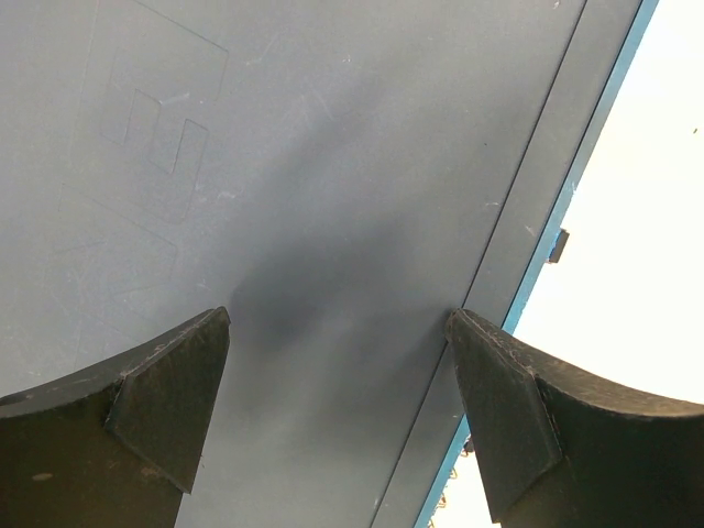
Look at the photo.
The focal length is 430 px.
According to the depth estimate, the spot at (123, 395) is 8.4 cm from the camera.
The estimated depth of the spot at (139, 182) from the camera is 14.9 cm.
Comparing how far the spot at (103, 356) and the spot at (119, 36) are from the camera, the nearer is the spot at (119, 36).
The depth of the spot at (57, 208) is 15.3 cm.
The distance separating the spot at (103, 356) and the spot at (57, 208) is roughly 5.7 cm.
